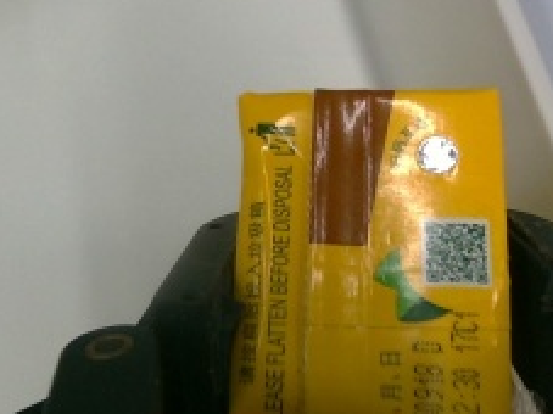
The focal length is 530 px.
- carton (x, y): (373, 298)
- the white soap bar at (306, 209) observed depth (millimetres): No white soap bar in this image.
